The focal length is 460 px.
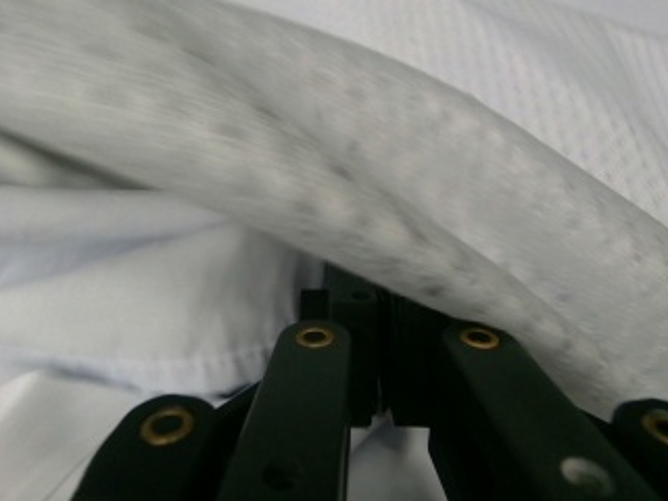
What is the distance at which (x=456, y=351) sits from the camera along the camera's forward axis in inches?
2.86

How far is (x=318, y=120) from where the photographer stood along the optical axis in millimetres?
117

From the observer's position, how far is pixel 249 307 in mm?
129

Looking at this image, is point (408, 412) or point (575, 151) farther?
point (575, 151)

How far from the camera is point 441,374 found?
0.251ft

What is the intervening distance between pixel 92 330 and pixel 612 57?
0.23 metres

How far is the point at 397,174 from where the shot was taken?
0.12 meters

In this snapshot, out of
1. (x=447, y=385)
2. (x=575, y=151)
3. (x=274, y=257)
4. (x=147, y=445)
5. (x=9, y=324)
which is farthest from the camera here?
(x=575, y=151)

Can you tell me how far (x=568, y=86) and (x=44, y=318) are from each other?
213 millimetres

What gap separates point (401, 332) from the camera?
0.265 feet

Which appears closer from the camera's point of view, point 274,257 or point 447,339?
point 447,339

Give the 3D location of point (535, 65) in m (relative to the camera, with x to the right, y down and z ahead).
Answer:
(0.090, -0.082, 0.202)

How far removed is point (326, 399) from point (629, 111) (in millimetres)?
196

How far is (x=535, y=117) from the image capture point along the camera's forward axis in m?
0.19

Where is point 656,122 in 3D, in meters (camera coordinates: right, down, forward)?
(0.136, -0.054, 0.190)

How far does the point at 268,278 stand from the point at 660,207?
0.516ft

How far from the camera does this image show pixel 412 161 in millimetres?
120

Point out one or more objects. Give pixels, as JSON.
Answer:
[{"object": "shirt", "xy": [46, 259]}, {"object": "textured cloth", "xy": [412, 134]}]
